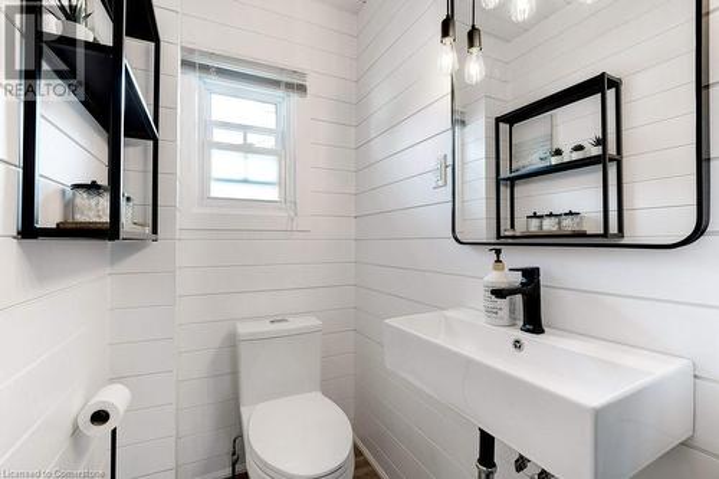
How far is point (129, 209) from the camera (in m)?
1.073
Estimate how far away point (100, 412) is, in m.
1.021
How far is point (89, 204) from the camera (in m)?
0.882
